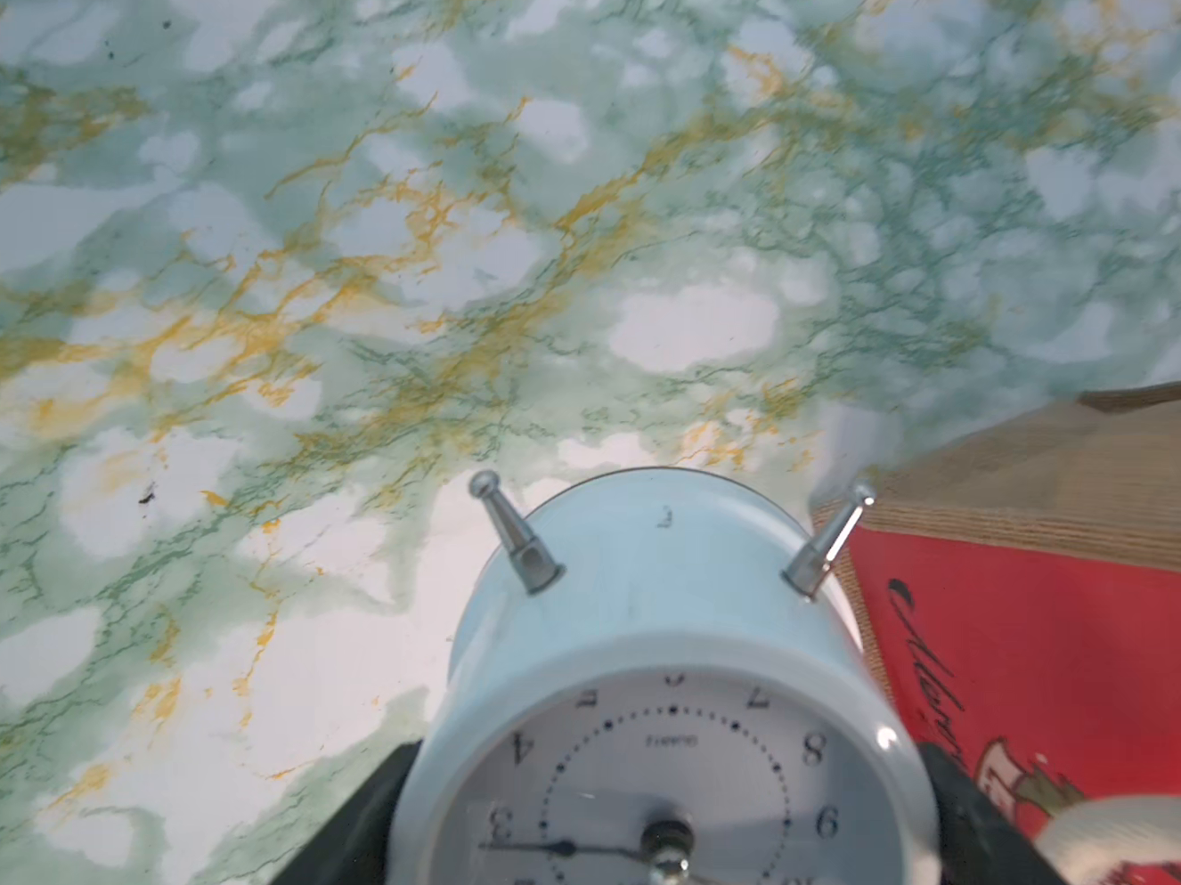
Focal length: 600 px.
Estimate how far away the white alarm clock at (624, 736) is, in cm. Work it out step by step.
Real span: about 6.5 cm
Edge pixels: (427, 736), (907, 736)
Span in pixels = 907 - 427 = 480 px
Depth = focal length * real span / span in pixels = 600 * 6.5 / 480 = 8.1 cm
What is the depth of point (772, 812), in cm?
8.9
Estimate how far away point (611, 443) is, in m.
0.270
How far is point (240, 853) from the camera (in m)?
0.223
